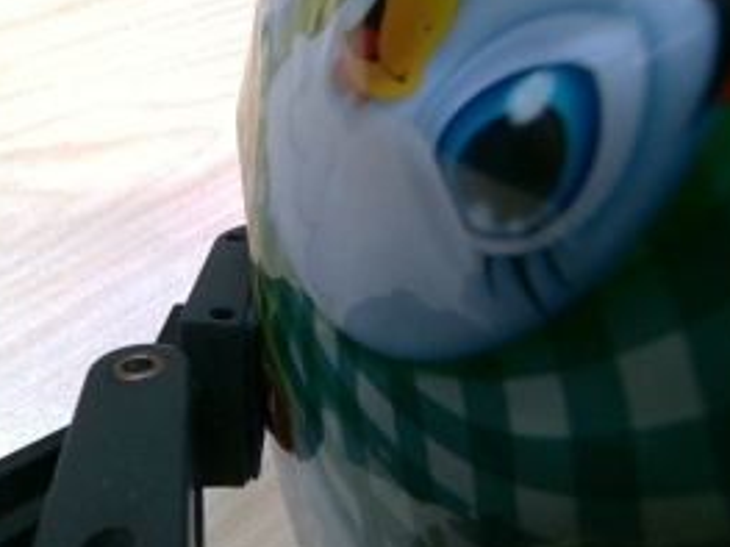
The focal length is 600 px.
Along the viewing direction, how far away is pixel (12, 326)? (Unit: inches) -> 5.6 inches.
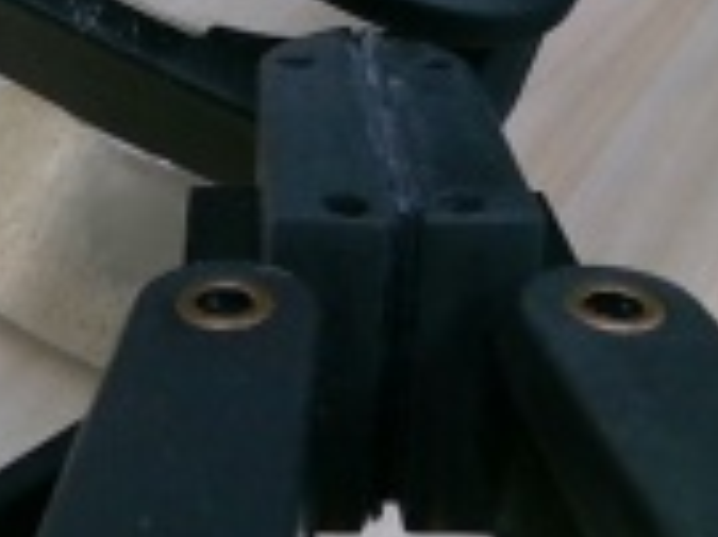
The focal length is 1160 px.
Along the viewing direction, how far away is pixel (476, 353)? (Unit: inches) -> 3.3 inches.
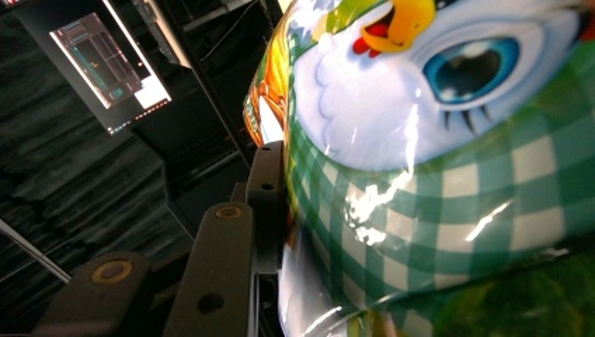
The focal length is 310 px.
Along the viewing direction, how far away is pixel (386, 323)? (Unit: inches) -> 2.6 inches.
